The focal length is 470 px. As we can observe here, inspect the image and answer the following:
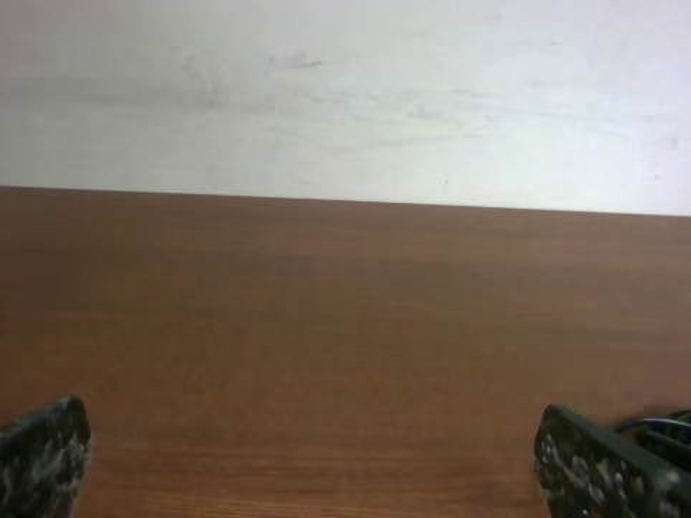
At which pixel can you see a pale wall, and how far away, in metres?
(321, 87), 0.559 metres

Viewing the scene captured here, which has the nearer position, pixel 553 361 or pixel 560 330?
pixel 553 361

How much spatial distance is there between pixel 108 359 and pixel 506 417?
0.293 meters

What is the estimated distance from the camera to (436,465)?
287 mm

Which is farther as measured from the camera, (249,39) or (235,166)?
(235,166)

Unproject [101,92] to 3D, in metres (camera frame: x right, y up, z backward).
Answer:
(-0.301, 0.205, -0.558)

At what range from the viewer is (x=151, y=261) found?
473 millimetres

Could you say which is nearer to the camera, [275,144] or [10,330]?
[10,330]

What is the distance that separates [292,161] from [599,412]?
434 mm

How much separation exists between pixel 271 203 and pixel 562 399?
0.407 m

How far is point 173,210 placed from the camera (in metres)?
0.577

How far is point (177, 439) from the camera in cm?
28.9

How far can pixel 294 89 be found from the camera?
0.560 metres

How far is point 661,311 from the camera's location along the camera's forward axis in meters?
0.444

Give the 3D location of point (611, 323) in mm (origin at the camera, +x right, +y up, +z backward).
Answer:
(236, -57, -426)

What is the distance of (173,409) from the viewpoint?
1.018ft

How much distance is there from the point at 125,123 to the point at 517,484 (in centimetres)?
57.2

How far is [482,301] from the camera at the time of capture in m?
0.444
